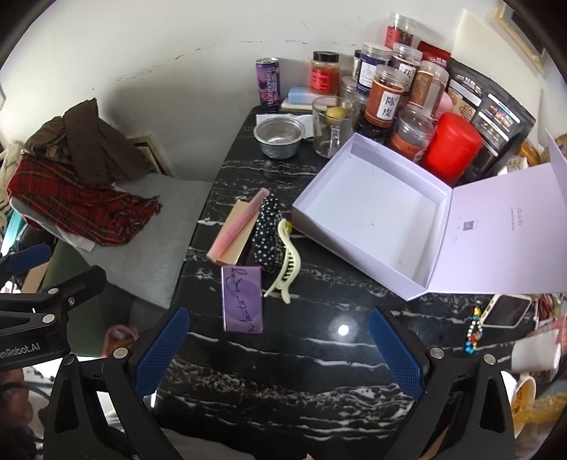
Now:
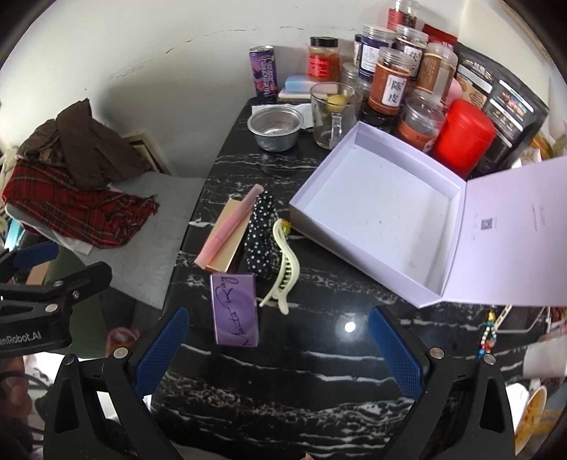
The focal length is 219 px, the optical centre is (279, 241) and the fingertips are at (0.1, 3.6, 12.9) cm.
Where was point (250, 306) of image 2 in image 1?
[257, 295]
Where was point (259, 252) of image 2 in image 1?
[265, 247]
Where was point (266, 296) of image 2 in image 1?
[270, 288]
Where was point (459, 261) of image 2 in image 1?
[443, 258]
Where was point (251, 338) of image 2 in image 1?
[256, 325]
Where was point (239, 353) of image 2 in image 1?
[244, 339]
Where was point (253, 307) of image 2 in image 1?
[259, 296]
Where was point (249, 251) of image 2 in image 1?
[256, 247]
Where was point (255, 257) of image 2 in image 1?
[261, 252]
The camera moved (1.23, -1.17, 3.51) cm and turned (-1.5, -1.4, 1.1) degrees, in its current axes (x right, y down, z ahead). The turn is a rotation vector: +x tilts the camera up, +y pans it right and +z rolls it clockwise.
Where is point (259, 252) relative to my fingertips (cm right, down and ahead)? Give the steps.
Same point in image 1: (265, 247)
Lens distortion: too large to triangulate
Estimated depth ≈ 24.9 cm
Right of the camera = (x − centre x) × depth / focal length = (259 − 279) × 24.9 / 219 = -2.3 cm
Down from the camera = (y − centre y) × depth / focal length = (252 − 241) × 24.9 / 219 = 1.3 cm
Offset = (right, down, depth) − fingertips = (-2.3, 1.3, 24.9) − (0.1, 3.6, 12.9) = (-2.4, -2.3, 12.0) cm
Between the fingers? no
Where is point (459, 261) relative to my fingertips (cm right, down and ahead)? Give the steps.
Same point in image 1: (443, 258)
Lens distortion: too large to triangulate
Estimated depth ≈ 20.1 cm
Right of the camera ≈ 22.2 cm
Down from the camera ≈ 2.5 cm
Offset = (right, down, depth) − fingertips = (22.2, 2.5, 20.1) − (0.1, 3.6, 12.9) = (22.1, -1.1, 7.2) cm
Between the fingers? no
